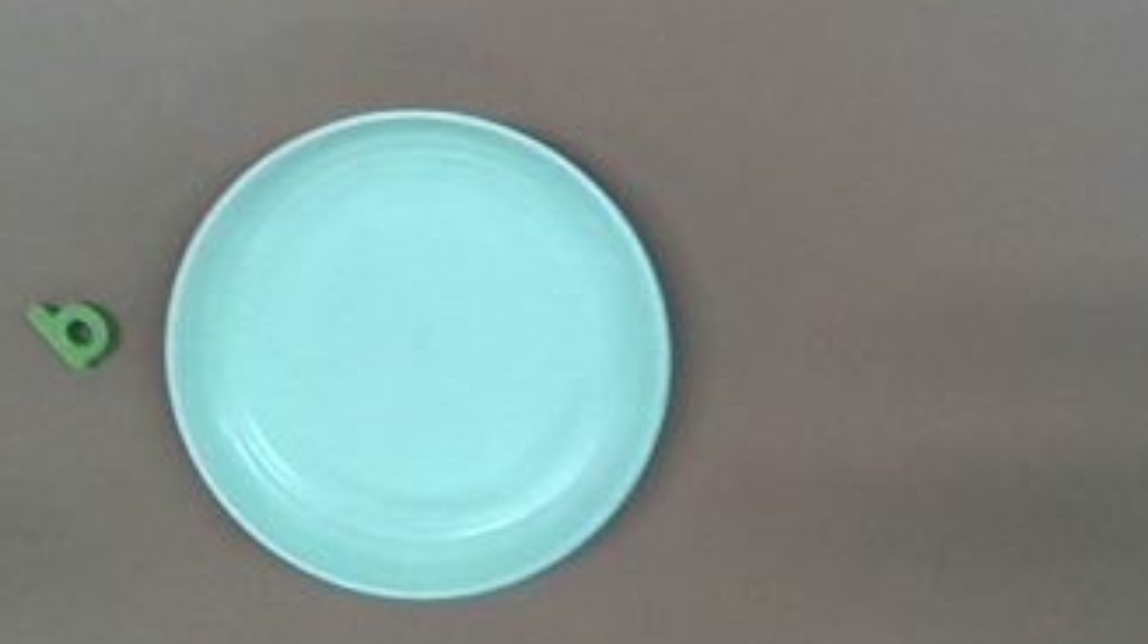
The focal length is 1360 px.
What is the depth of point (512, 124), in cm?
54.5
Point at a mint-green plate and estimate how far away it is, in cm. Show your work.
Location: (421, 358)
Opposite edges: (166, 355), (670, 355)
Apparent size = 670 - 166 = 504 px
Real size ~ 20.0 cm
Depth = focal length * real size / apparent size = 1360 * 20.0 / 504 = 54.0 cm
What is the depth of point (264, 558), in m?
0.577
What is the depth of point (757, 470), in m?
0.567
